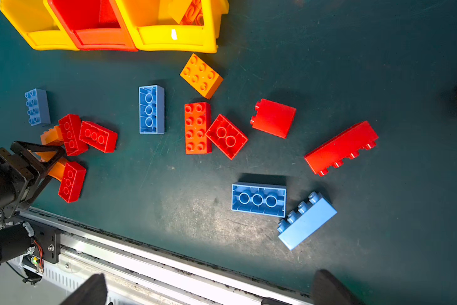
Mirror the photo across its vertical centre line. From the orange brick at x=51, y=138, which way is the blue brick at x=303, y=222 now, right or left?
left

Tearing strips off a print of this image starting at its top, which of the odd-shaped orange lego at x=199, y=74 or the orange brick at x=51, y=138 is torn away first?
the odd-shaped orange lego

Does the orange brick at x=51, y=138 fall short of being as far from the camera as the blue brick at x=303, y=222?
no

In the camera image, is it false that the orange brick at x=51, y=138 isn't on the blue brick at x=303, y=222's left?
yes

